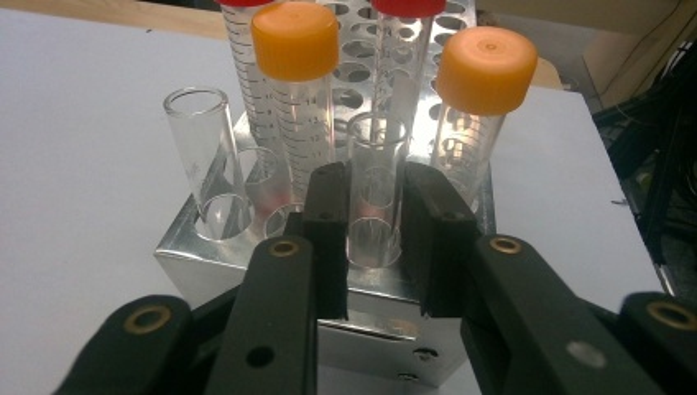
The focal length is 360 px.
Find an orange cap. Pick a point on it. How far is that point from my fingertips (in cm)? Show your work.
Where the fingertips would meet: pixel (376, 218), depth ≈ 11.2 cm
Orange cap: pixel (293, 27), depth ≈ 8.0 cm
Ahead = object depth − fingertip depth = 8.0 − 11.2 = -3.2 cm
Right of the fingertips ≈ -2.1 cm
Down from the fingertips ≈ -4.5 cm
Straight-line distance = √(ahead² + right² + down²) = √((-3.2)² + (-2.1)² + (-4.5)²) = 5.9 cm
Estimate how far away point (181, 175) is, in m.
0.222
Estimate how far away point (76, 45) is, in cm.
31.8
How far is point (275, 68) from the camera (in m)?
0.084
